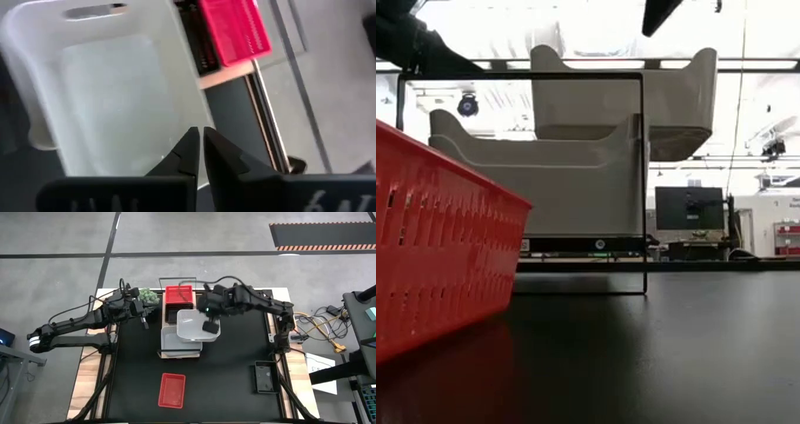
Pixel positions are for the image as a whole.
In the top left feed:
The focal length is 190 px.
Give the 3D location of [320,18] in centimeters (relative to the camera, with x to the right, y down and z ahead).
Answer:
(126.1, -84.5, 182.0)

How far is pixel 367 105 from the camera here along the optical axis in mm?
1901

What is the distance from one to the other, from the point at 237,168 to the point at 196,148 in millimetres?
20

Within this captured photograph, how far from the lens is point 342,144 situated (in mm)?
1737

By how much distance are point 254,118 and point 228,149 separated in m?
0.431

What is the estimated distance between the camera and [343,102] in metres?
1.803

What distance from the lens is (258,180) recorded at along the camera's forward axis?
0.179 ft

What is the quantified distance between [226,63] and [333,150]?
6.118ft

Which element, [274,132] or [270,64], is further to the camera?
[270,64]

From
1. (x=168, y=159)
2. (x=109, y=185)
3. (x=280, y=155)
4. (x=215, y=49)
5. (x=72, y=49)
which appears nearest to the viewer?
(x=109, y=185)

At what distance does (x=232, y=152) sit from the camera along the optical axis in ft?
0.249

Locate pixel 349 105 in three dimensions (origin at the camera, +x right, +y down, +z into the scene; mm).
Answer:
(1538, -9, 1822)

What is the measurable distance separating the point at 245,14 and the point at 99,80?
33.0 cm

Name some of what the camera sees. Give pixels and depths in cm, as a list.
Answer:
- black basket (196,40): 38.2 cm

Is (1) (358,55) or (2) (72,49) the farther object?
(1) (358,55)

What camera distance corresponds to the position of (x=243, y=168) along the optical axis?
6.4cm

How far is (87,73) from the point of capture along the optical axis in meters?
0.213

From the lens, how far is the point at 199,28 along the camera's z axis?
14.66 inches
